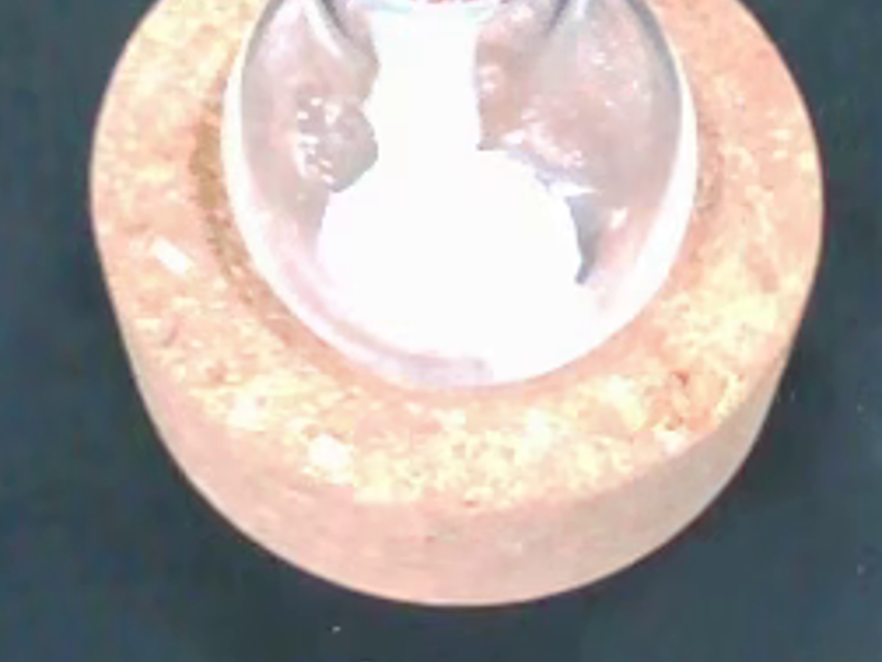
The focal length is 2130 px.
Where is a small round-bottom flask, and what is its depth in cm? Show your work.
Location: (460, 117)
Endpoints: (232, 71), (680, 71)
Apparent size = 680 - 232 = 448 px
Real size ≈ 4.6 cm
Depth = focal length * real size / apparent size = 2130 * 4.6 / 448 = 21.9 cm
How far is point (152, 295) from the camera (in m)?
0.22
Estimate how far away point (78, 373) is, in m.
0.25
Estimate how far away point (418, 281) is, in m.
0.22
